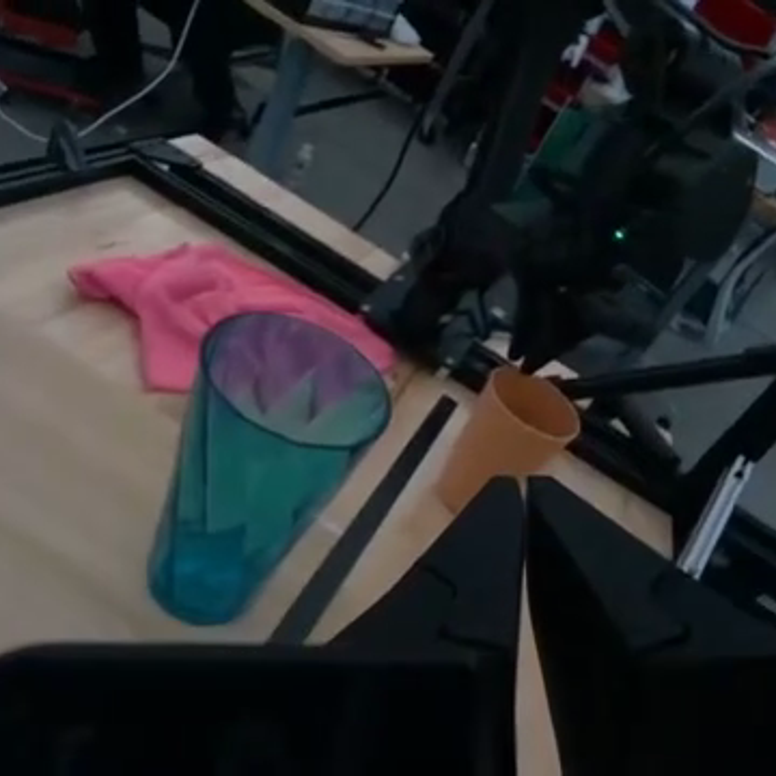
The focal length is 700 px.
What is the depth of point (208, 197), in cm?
81.1
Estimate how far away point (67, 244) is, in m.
0.640
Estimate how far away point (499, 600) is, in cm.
6.6
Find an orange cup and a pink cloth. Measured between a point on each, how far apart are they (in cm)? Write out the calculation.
Orange cup: at (522, 430), depth ≈ 55.0 cm
Pink cloth: at (186, 287), depth ≈ 63.8 cm
Difference across the image ≈ 32.5 cm
Depth difference = 63.8 - 55.0 = 8.8 cm
Distance = √(difference across the image² + depth difference²) = √(32.5² + 8.8²) = 33.7 cm
